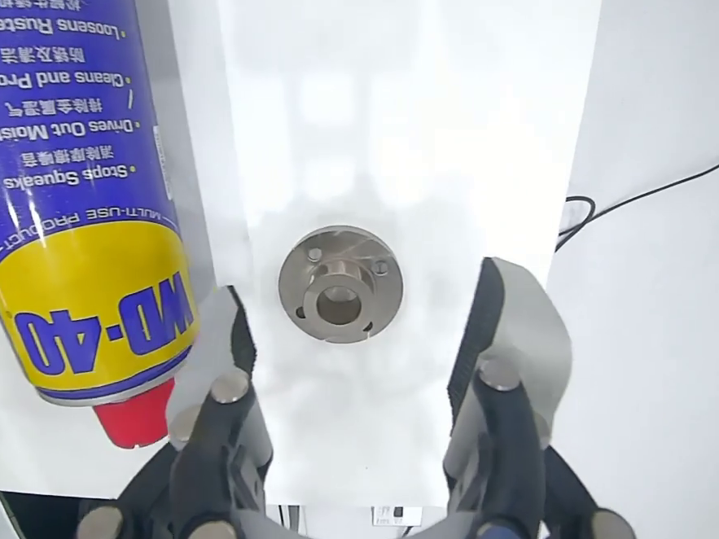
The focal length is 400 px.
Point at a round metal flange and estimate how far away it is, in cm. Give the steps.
Position in the image: (340, 286)
Edges: (287, 312), (394, 258)
Size in the image = sqrt((394 - 287)**2 + (312 - 258)**2) = 120 px
Actual size ~ 5.5 cm
Depth = focal length * actual size / size in the image = 400 * 5.5 / 120 = 18.3 cm
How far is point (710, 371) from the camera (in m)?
0.895
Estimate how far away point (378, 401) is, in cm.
22.0
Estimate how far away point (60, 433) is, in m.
0.225
